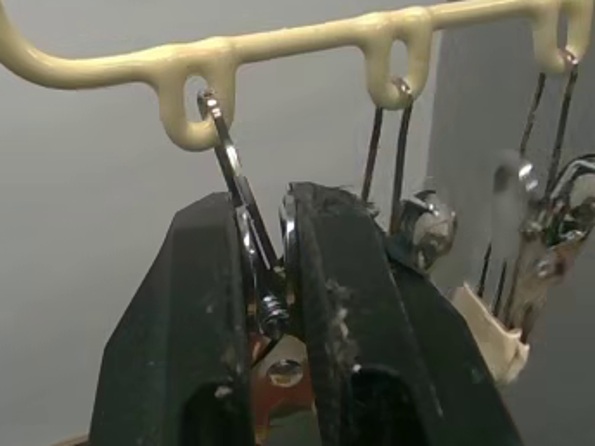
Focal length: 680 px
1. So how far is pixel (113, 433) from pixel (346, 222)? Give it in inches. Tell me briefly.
As the crow flies, pixel (113, 433) to pixel (346, 222) is 1.6 in.
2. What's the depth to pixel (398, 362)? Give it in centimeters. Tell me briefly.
The z-distance from the camera to pixel (398, 362) is 6.7 cm.
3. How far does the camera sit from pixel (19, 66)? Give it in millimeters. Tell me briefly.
The distance from the camera to pixel (19, 66) is 100 mm.
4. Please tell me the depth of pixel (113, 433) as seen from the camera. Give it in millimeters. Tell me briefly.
In this image, the depth of pixel (113, 433) is roughly 63 mm.
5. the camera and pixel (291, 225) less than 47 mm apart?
No
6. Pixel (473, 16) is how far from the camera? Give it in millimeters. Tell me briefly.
From the viewpoint of this photo, pixel (473, 16) is 142 mm away.
